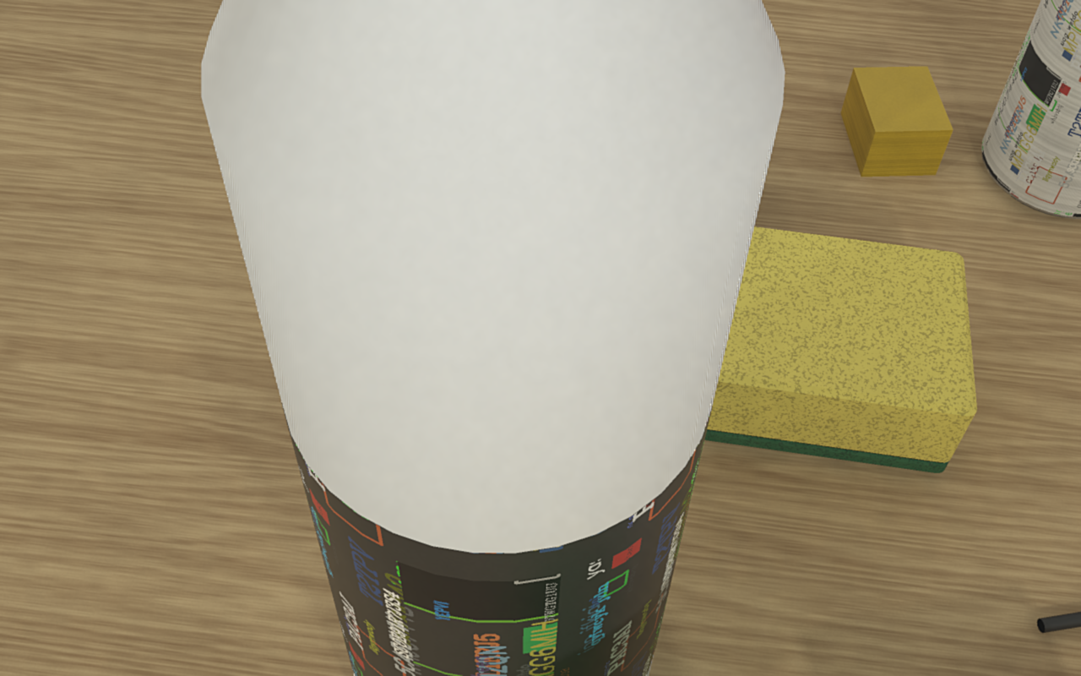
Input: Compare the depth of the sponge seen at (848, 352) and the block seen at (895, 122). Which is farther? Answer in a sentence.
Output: Of the sponge seen at (848, 352) and the block seen at (895, 122), the camera is farther from the block.
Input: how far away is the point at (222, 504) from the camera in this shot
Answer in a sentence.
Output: The point at (222, 504) has a depth from the camera of 39.4 centimeters.
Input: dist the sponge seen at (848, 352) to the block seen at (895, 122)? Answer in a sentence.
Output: In the real scene, the sponge seen at (848, 352) and the block seen at (895, 122) are separated by 13.7 centimeters, point to point.
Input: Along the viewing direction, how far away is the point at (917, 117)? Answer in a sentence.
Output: Judging by eye, the point at (917, 117) is 48.5 centimeters from the camera.
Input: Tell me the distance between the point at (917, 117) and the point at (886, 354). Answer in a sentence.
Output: The point at (917, 117) and the point at (886, 354) sit about 14.0 centimeters from each other.
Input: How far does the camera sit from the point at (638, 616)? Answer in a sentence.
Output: Seen from the camera, the point at (638, 616) lies at a depth of 26.4 centimeters.
